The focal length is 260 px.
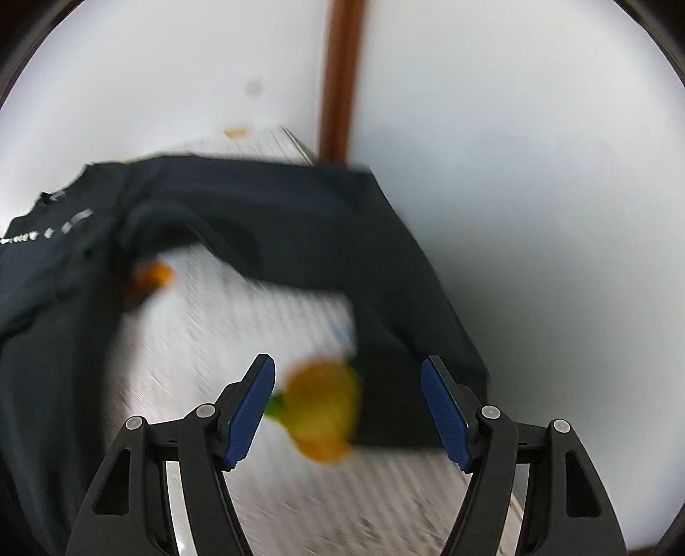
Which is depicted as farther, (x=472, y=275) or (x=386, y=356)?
(x=472, y=275)

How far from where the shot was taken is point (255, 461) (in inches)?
4.51

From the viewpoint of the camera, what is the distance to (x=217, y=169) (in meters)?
0.274

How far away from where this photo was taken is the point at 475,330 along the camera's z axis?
27.0 centimetres

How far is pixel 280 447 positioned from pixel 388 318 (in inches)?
4.09

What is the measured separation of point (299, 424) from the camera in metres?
0.132

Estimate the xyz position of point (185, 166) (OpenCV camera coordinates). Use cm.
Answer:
(-21.4, -16.8, 27.4)

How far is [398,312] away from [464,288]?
5.70 inches

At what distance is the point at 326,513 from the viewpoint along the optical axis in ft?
0.333

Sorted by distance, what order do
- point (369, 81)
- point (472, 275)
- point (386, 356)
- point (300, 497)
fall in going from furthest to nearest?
point (369, 81) → point (472, 275) → point (386, 356) → point (300, 497)

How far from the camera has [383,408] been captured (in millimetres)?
140

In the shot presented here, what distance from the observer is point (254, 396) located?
0.279 ft

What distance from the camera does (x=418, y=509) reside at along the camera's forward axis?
0.344 ft

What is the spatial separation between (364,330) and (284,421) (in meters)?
0.076

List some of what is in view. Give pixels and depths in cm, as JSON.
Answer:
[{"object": "long sleeve", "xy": [411, 342], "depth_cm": 16.3}, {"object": "cloth", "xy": [299, 235], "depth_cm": 21.0}, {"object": "shirt", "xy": [274, 223], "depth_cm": 21.4}]

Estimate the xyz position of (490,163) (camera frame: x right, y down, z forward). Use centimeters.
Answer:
(13.2, -11.9, 19.5)

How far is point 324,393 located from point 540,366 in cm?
19.5

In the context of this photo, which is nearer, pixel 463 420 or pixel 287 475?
pixel 463 420
